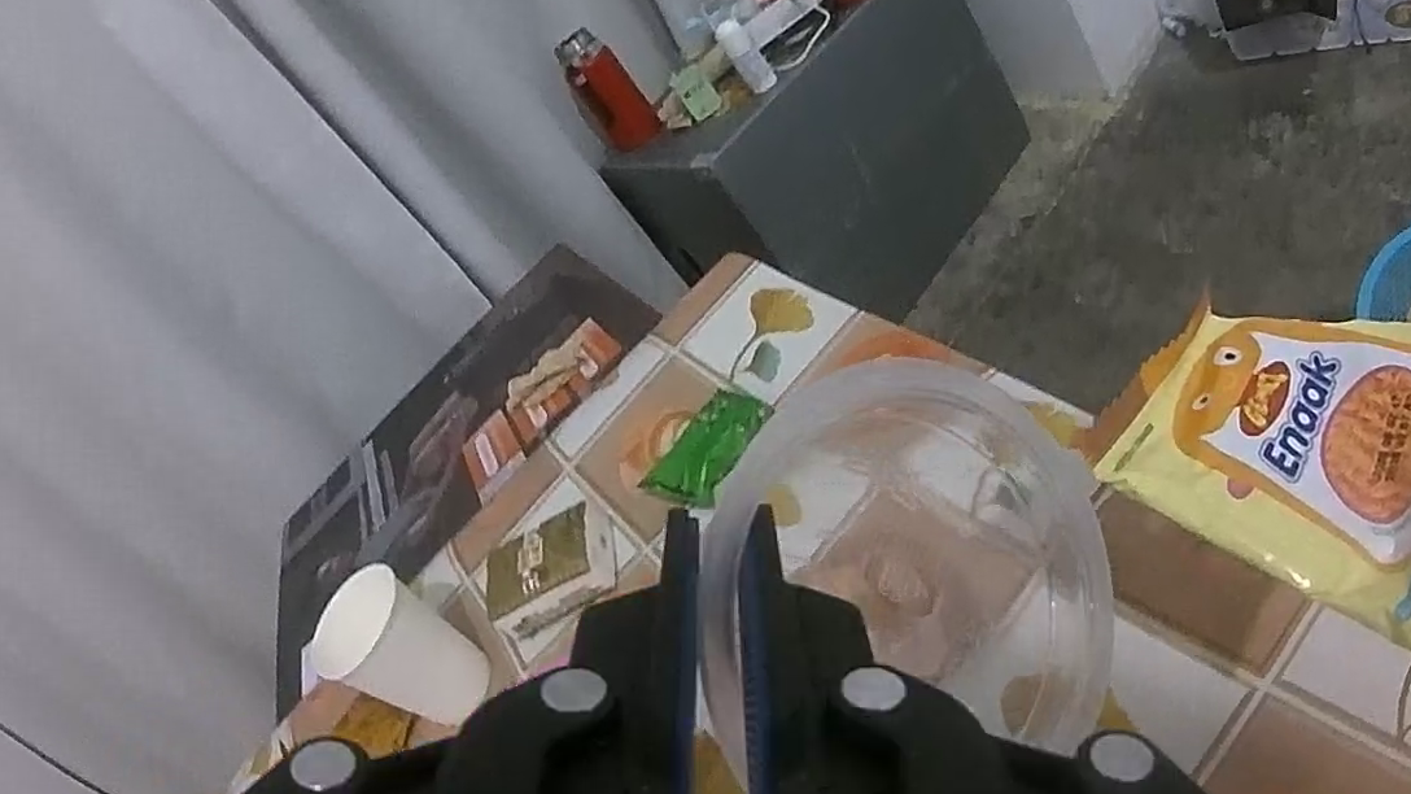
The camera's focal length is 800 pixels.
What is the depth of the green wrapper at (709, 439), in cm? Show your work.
Physical size ≈ 7.2 cm
Edges: (669, 503), (739, 392)
Size in the image = sqrt((739 - 669)^2 + (503 - 392)^2) = 131 px
Depth = focal length * physical size / size in the image = 800 * 7.2 / 131 = 44.0 cm
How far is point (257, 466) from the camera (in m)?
1.026
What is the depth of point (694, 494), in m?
0.406
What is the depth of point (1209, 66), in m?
1.121
